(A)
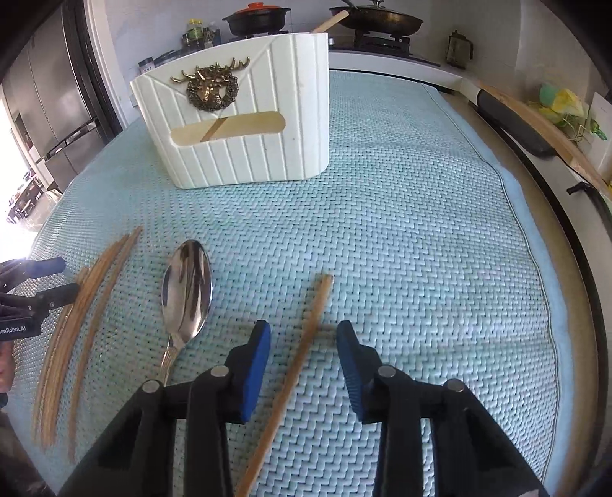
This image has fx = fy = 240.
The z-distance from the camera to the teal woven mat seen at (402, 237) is 16 centimetres.
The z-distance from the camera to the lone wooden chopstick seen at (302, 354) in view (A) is 12 centimetres.
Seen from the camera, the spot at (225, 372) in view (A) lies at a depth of 8 centimetres.
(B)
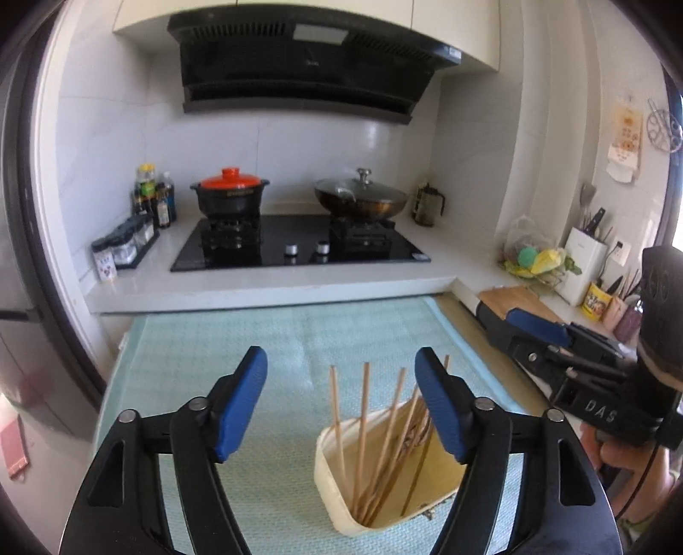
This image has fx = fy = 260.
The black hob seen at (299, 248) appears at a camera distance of 76 centimetres.
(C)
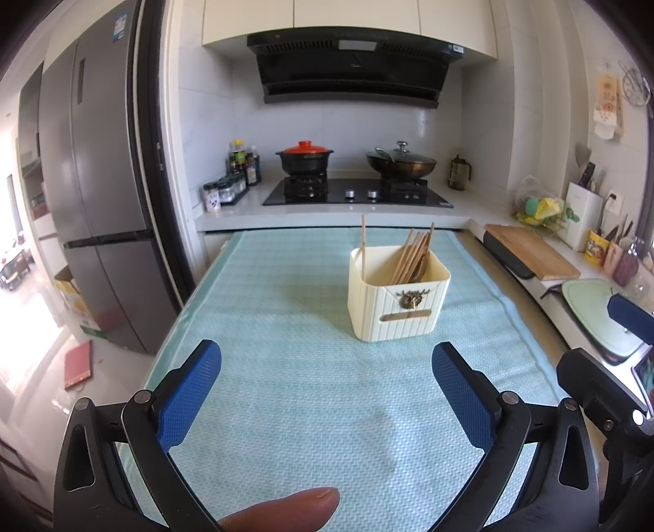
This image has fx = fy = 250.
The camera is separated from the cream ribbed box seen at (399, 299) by 39 centimetres.
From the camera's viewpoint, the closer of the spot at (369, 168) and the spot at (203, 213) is the spot at (203, 213).
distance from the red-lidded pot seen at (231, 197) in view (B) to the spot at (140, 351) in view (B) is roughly 47 centimetres
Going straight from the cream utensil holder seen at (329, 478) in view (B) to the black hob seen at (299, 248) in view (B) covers 64 centimetres.
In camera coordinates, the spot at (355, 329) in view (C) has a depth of 45 centimetres.
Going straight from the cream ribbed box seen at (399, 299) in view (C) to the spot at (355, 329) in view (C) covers 11 centimetres.
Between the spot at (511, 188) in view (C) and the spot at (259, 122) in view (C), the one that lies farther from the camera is the spot at (259, 122) in view (C).
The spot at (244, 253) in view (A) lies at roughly 16 centimetres from the camera.
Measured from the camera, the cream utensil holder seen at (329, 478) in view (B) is 20 centimetres away.
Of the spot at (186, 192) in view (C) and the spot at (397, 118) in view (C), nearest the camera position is the spot at (186, 192) in view (C).
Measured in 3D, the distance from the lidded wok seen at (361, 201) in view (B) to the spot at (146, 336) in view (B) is 65 centimetres.
